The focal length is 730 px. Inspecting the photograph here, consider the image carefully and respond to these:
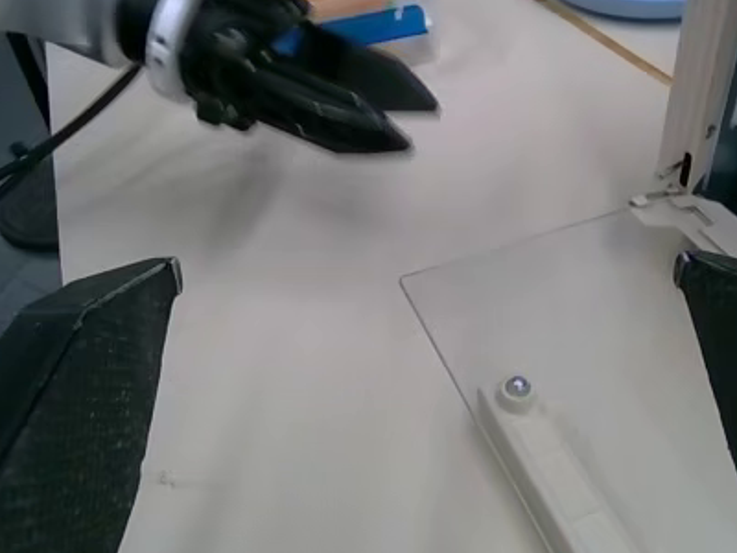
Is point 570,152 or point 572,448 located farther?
point 570,152

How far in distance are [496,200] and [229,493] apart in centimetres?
20.2

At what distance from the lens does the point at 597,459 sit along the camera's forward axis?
267 mm

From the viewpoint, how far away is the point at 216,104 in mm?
316

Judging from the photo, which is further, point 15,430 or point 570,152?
point 570,152

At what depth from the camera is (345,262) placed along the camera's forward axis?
36.6 centimetres

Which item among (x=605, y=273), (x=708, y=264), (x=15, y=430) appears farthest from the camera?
(x=605, y=273)

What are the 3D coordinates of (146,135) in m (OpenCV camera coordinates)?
(-0.145, -0.092, 0.475)

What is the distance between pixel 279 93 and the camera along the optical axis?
29.7 cm

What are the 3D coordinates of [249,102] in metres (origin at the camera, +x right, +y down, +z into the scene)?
(-0.051, -0.074, 0.308)

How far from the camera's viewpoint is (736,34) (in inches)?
10.95

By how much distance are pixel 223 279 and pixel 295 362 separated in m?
0.069

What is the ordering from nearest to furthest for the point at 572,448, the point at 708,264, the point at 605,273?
the point at 708,264 < the point at 572,448 < the point at 605,273

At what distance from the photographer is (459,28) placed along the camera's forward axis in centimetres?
55.3

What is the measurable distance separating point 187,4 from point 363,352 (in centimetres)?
16.6

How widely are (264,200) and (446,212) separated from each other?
10.4cm

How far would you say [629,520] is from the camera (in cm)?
24.9

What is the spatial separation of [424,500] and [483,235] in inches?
5.86

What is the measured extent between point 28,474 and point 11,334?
1.7 cm

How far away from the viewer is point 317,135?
30.2 centimetres

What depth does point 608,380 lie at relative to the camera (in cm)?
29.2

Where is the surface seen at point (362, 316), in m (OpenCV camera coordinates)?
(-0.003, 0.018, 0.338)

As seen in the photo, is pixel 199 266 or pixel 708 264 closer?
pixel 708 264
